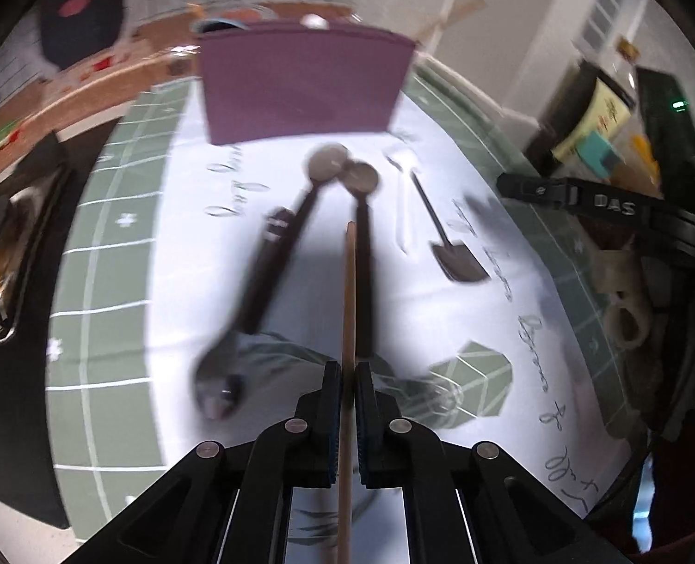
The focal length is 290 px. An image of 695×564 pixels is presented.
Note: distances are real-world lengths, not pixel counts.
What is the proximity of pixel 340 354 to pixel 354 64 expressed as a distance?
220 mm

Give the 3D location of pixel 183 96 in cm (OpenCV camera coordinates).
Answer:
(-20.8, -24.1, 26.2)

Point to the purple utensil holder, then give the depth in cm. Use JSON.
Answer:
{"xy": [305, 80], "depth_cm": 18.5}

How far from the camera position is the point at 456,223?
0.694 ft

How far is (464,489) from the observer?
55mm

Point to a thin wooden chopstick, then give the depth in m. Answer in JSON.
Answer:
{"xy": [350, 283], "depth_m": 0.150}

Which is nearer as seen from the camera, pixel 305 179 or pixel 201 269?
pixel 201 269

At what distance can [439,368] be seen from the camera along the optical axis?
0.148m

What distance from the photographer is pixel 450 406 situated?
0.138m

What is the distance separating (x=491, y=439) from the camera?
13.1cm

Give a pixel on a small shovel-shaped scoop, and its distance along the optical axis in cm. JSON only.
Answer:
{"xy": [456, 260], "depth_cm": 19.1}

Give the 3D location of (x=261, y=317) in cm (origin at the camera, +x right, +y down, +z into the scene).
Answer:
(-4.5, 1.9, 14.5)

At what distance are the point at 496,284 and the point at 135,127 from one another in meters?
0.385

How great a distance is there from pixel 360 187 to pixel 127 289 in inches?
7.06

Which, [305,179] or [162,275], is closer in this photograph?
[162,275]

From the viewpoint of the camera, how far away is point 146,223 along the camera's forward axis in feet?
0.529

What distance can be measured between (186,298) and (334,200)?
120 mm

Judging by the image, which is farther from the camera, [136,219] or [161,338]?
[136,219]

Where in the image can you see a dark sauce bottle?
[594,108]

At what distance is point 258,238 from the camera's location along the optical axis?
17.2 cm

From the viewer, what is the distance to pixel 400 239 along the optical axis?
0.191 m

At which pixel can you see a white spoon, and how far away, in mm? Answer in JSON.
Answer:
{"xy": [402, 200], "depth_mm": 213}
